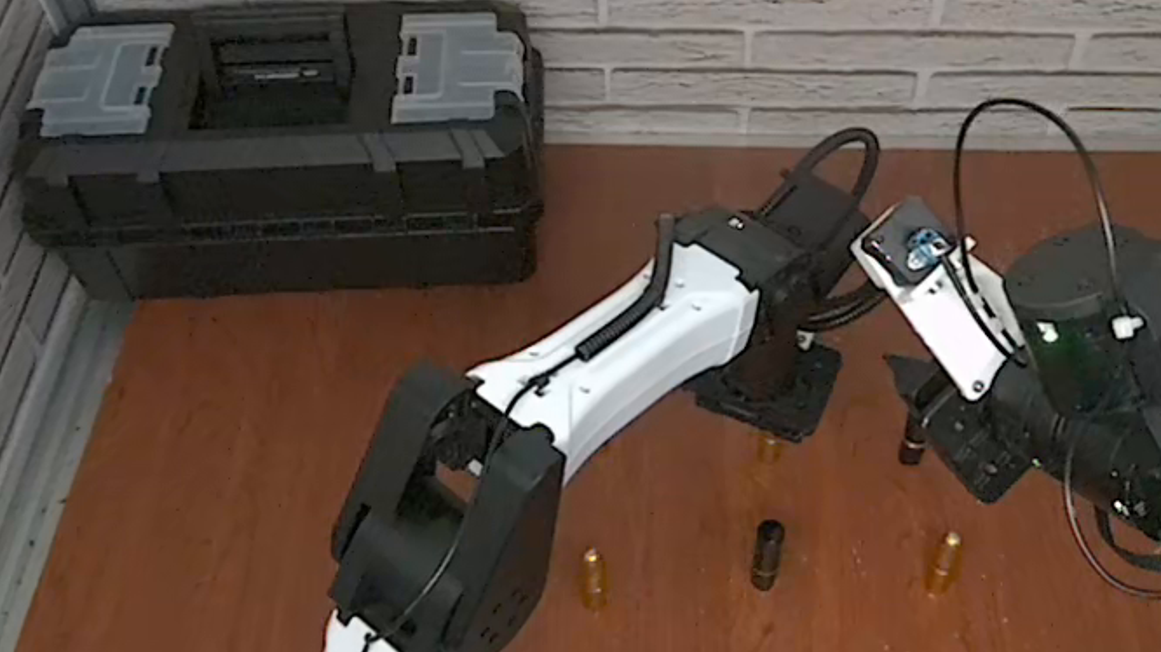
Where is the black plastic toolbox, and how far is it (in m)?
(298, 143), 0.982 m
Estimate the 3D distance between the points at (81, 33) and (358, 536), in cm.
64.2
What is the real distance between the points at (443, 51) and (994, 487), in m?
0.630
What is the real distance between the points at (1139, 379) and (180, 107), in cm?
80.0
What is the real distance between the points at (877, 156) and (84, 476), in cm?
66.7
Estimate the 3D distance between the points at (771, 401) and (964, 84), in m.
0.492
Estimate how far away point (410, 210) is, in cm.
101.9
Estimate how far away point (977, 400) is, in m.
0.583
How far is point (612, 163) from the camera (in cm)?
122.7
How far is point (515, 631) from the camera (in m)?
0.634
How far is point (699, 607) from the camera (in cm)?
93.1
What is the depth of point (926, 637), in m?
0.919
